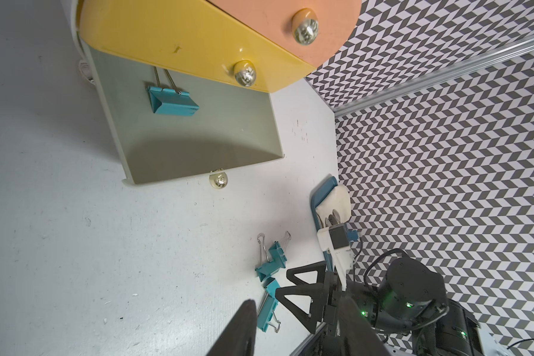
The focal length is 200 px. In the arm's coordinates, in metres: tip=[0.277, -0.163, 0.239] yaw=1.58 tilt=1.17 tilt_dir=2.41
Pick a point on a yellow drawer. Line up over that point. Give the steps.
Yellow drawer: at (183, 36)
Going straight down, the gripper lands at: (110, 277)
Gap right in the image: about -0.035 m, after correcting for the viewing angle (in raw pixels, the point is right of the landing spot)
Gap up in the image: about 0.167 m
Image right, in the arm's axes = (cos(yaw), sin(yaw)) = (cos(1.58), sin(1.58)) = (-0.009, 1.000)
Image up, in the arm's axes = (-sin(yaw), cos(yaw)) = (-1.000, -0.009)
Move = gap right * image right + gap up * image up = -0.035 * (-0.009, 1.000) + 0.167 * (-1.000, -0.009) = (-0.167, -0.037) m
Goal = tip + move = (0.277, -0.163) + (-0.167, -0.037) = (0.110, -0.200) m
Distance to move = sqrt((-0.167)^2 + (-0.037)^2) = 0.171 m
Lined up already (within 0.02 m)? 0.171 >= 0.02, so no
